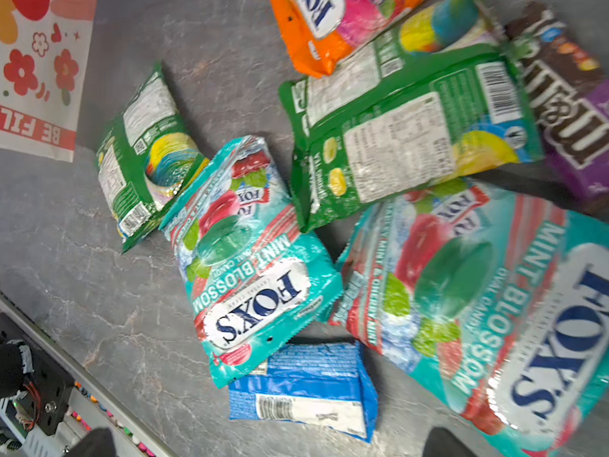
- Please identify whether the teal packet at (x=260, y=275) or the green packet at (x=151, y=159) is closer to the gripper's fingertips.
- The teal packet
- In the frame, are the gripper jaws left or right of the blue bar wrapper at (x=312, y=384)?
- Left
- In the image, to move the green packet at (x=151, y=159) to the blue bar wrapper, is the direction down or up?
- Down
